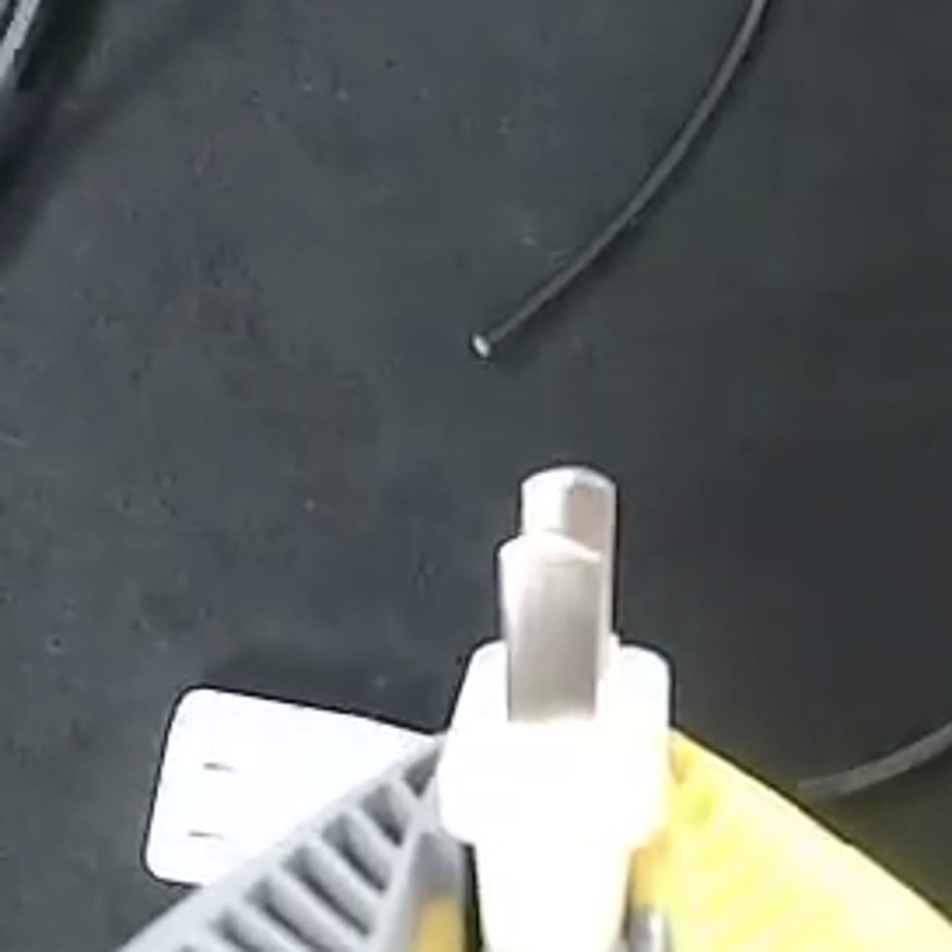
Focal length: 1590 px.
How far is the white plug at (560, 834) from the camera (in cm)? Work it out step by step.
Physical span ≈ 1.5 cm
Opposite edges: (453, 834), (649, 834)
Span in the image = 649 − 453 = 196 px
Distance from the camera = focal length × physical span ÷ span in the image = 1590 × 1.5 ÷ 196 = 12.2 cm
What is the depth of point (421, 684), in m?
0.297
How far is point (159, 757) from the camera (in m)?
0.287
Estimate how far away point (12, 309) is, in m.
0.283
